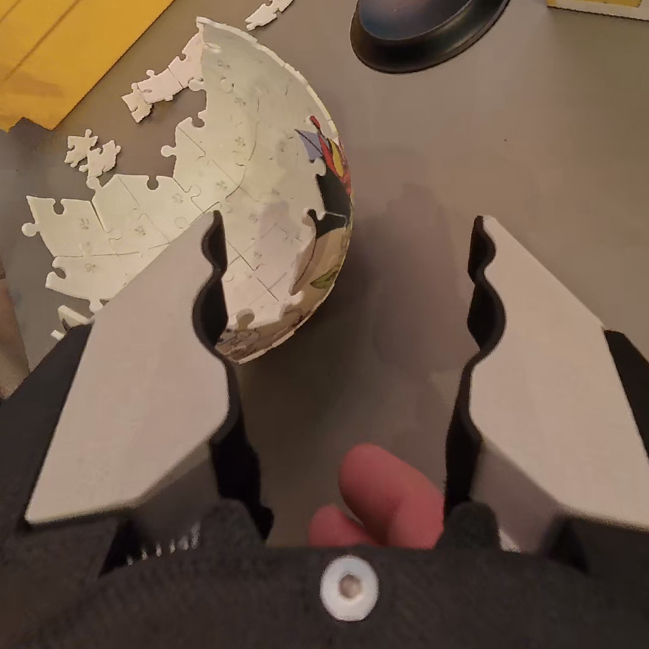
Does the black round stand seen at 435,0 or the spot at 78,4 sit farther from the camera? spot at 78,4
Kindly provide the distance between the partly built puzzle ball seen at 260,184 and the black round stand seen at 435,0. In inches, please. 5.3
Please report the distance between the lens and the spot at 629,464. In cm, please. 6.8
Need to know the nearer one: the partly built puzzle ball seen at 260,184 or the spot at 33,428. spot at 33,428
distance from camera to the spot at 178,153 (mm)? 231
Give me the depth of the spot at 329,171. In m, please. 0.148
